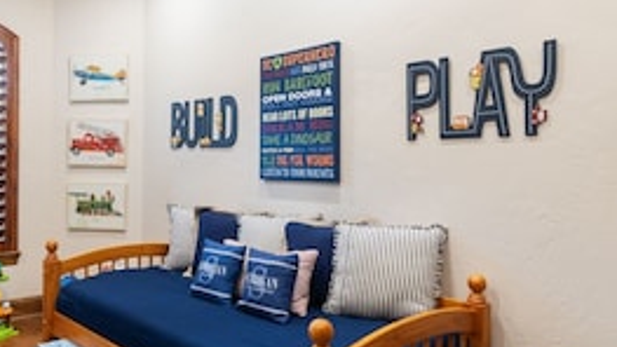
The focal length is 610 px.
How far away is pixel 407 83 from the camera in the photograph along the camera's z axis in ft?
9.42

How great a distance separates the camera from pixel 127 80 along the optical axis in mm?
4391

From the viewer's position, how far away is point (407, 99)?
2872 mm

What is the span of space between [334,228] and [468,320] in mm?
718

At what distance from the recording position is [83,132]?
434 centimetres

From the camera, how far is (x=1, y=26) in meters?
4.02

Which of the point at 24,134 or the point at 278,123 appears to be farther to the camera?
the point at 24,134

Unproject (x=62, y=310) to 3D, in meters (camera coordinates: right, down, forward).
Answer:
(-1.34, 0.74, 3.13)

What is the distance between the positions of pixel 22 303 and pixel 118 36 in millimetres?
2099

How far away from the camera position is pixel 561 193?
2.45 meters

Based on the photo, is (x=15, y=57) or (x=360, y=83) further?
(x=15, y=57)

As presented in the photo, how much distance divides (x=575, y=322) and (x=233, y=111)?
2.12 m

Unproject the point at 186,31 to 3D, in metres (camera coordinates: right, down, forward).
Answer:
(-0.84, -0.96, 4.01)

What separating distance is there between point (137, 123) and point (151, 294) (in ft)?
5.95

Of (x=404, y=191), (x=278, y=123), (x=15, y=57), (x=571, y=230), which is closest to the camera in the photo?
(x=571, y=230)

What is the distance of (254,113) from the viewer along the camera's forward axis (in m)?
3.59

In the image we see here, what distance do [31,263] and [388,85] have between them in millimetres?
2932

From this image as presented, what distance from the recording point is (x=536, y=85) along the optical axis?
2494 mm

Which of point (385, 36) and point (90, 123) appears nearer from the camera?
point (385, 36)

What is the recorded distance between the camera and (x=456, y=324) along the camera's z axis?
8.21ft

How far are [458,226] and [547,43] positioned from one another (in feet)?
2.63

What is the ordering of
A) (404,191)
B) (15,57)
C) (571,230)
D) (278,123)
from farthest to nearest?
(15,57)
(278,123)
(404,191)
(571,230)

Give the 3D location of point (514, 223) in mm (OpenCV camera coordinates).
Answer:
(770, 191, 2560)
